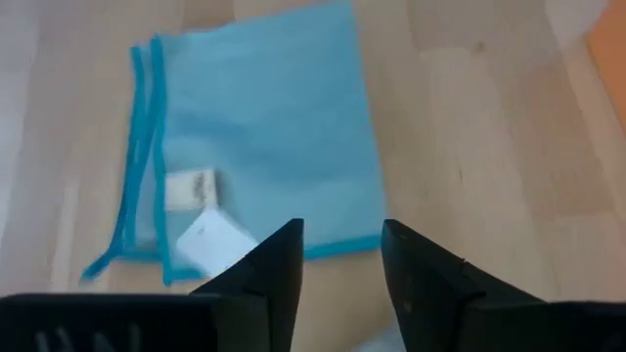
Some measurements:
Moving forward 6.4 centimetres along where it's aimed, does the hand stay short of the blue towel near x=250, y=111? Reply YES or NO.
YES

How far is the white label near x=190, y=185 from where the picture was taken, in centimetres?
22.9 centimetres

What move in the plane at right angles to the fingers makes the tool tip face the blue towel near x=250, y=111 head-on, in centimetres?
Left: 6.0 centimetres / up: 2.2 centimetres

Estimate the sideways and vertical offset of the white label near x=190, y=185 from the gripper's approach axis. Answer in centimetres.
Left: 10.2 centimetres / down: 2.7 centimetres

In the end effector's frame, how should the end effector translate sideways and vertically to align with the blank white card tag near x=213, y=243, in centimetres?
Left: 8.0 centimetres / down: 6.0 centimetres

